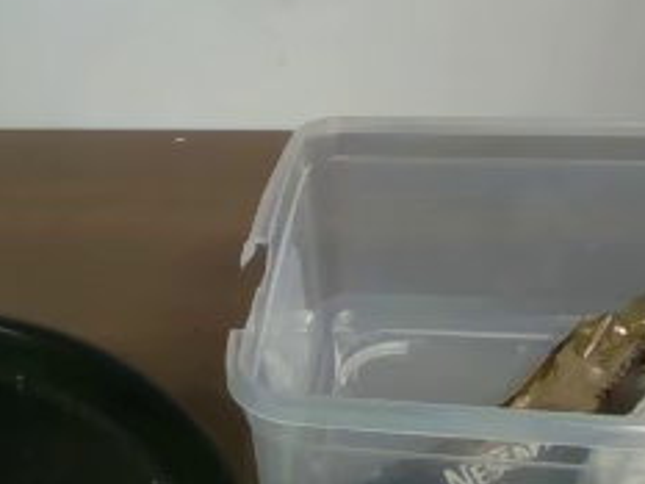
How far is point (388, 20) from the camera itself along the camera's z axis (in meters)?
0.59

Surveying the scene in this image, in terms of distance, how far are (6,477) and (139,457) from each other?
0.05 metres

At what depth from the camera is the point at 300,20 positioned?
590 millimetres

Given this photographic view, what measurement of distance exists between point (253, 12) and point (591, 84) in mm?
226

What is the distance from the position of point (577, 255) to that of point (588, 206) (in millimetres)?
24

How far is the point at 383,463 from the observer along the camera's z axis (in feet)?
0.74

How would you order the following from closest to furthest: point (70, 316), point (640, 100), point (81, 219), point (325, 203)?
point (325, 203) → point (70, 316) → point (81, 219) → point (640, 100)

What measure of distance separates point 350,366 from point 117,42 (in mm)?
324

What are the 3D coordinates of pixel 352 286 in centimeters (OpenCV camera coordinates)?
(1.3, 2.0, 41.2)

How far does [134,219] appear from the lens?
519 millimetres

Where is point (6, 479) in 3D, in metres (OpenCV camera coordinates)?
(-0.121, 0.091, 0.336)

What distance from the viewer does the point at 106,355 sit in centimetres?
37.3

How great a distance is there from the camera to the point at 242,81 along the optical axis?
2.020 ft

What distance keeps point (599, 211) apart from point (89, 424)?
0.23 m

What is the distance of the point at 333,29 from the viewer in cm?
59.1

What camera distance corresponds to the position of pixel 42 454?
1.140 feet

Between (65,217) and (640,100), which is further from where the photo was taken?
(640,100)

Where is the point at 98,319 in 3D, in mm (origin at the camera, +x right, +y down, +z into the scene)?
(-110, 38, 431)

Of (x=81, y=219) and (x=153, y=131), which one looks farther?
(x=153, y=131)

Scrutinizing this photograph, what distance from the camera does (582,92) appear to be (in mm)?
603

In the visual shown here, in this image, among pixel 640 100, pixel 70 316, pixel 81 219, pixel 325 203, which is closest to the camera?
pixel 325 203

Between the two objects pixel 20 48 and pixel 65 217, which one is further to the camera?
pixel 20 48

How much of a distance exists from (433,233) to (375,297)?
1.75 inches
